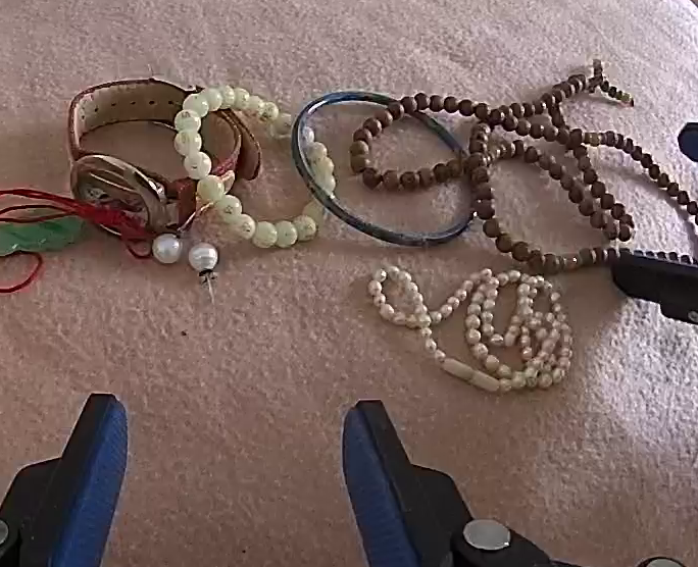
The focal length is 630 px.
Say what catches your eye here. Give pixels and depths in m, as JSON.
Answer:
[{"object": "pink blanket", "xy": [227, 20], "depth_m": 0.251}, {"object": "watch", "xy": [122, 172], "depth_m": 0.172}]

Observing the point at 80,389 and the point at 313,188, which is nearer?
the point at 80,389

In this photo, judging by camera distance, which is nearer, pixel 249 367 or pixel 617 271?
pixel 249 367

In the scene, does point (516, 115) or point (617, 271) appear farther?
point (516, 115)

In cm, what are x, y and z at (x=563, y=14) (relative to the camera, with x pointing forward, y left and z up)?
(33.2, -13.2, 15.3)

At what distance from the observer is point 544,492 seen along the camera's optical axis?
16.9 cm

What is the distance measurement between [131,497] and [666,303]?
0.180 m

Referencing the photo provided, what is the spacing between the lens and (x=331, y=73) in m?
0.244

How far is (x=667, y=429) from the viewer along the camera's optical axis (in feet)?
0.631

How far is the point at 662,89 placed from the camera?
316 millimetres

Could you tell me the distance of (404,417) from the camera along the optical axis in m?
0.171

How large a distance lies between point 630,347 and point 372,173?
110 millimetres

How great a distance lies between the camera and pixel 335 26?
26.5 centimetres

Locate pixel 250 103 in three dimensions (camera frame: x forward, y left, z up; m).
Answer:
(0.204, 0.032, 0.061)

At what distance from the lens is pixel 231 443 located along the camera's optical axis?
0.507ft

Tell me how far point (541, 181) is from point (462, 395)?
103 mm

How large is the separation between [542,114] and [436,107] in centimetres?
6.0

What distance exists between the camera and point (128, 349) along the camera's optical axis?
161 mm
